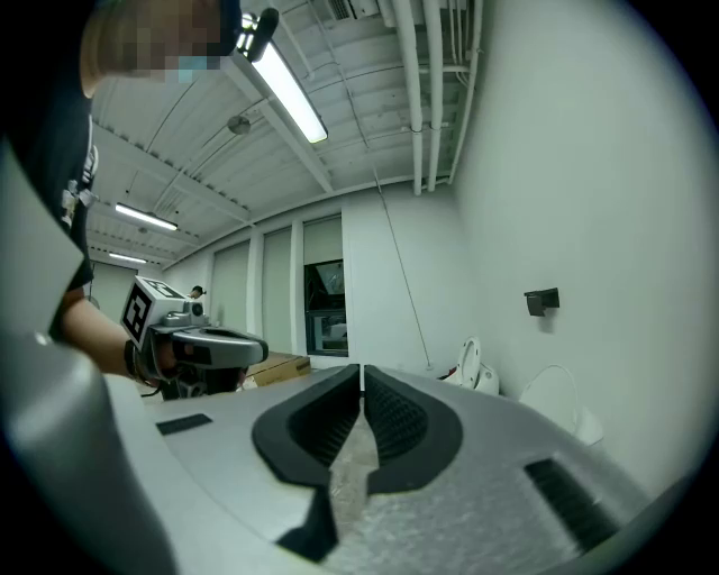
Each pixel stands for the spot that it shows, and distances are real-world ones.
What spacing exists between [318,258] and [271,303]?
1.151 meters

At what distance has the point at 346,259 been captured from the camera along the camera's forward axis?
2.237 meters

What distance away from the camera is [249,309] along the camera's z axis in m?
2.631

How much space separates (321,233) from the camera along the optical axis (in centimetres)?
262.7

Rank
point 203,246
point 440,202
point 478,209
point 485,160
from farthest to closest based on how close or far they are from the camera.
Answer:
1. point 203,246
2. point 440,202
3. point 478,209
4. point 485,160

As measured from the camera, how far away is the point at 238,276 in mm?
3031

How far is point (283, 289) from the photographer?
2655 millimetres

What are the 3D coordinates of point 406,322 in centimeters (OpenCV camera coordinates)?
(52.5, 48.2, 189.6)

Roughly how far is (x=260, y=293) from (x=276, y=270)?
0.537m

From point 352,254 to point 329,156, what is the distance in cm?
129.7

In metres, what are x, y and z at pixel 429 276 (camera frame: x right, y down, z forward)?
(0.805, -0.053, 1.898)

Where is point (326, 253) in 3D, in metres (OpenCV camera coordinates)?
(-0.529, -0.432, 2.542)

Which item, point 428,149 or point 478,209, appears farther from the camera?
point 428,149

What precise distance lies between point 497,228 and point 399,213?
49.41 inches

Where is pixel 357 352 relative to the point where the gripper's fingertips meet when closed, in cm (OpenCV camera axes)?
(-3.1, 82.5, 189.8)

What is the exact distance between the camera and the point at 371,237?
2.185 m

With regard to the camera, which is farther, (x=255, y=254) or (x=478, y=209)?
(x=255, y=254)

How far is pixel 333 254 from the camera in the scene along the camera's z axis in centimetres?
251.0

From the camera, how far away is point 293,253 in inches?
98.60

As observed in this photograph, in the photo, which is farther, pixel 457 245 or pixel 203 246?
pixel 203 246

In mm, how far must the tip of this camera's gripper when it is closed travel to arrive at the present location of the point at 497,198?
1558

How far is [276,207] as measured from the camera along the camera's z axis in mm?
2527

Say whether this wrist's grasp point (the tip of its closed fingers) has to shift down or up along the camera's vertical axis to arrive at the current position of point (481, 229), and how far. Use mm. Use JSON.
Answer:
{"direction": "up", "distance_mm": 553}

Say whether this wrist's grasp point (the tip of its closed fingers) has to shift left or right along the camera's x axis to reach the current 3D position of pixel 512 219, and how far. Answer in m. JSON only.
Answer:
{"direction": "right", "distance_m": 1.043}

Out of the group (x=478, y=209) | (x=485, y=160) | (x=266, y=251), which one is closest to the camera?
(x=485, y=160)

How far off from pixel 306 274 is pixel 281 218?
3.686ft

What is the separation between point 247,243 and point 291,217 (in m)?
1.296
